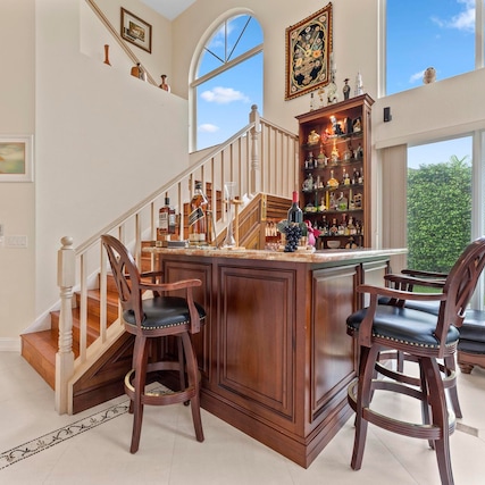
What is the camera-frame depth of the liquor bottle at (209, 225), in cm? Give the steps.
Edges: (208, 209), (210, 244)
Real size across the line of sight: about 27.3 cm
Size in the image = sqrt((210 - 208)^2 + (244 - 209)^2) = 35 px
Focal length: about 300 px
Distance = focal length * real size / size in the image = 300 * 27.3 / 35 = 234.0 cm
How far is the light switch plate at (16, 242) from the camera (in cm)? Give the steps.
Edges: (4, 241), (27, 241)
Real size across the line of sight: about 23.7 cm
Size in the image = 27 - 4 = 23 px
Distance = focal length * real size / size in the image = 300 * 23.7 / 23 = 309.1 cm
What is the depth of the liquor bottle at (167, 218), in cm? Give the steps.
Edges: (167, 196), (164, 240)
Real size across the line of sight: about 33.7 cm
Size in the image = sqrt((167 - 164)^2 + (240 - 196)^2) = 44 px
Distance = focal length * real size / size in the image = 300 * 33.7 / 44 = 229.8 cm
